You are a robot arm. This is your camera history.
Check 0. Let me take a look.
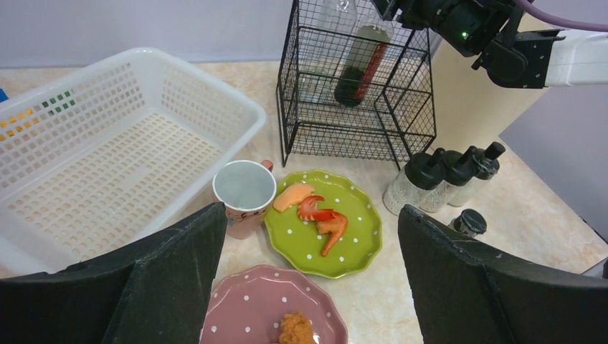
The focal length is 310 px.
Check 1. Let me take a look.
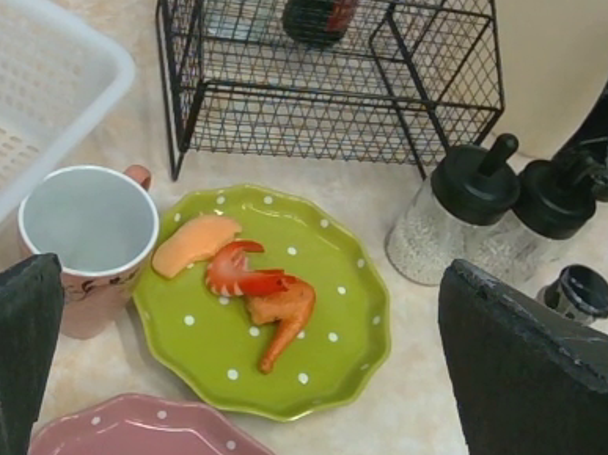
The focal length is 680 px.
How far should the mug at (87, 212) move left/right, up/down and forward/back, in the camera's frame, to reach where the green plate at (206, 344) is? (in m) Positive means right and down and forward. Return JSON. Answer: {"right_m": 0.076, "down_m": 0.093, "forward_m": 0.030}
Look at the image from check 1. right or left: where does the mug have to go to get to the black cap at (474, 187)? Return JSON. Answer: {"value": "right"}
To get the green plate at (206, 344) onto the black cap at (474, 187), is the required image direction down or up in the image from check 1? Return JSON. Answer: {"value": "up"}
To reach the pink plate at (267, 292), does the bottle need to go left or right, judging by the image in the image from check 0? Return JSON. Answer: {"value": "left"}
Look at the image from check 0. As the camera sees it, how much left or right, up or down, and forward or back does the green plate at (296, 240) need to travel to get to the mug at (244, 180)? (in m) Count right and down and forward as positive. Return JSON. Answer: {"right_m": -0.073, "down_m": -0.092, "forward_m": -0.030}
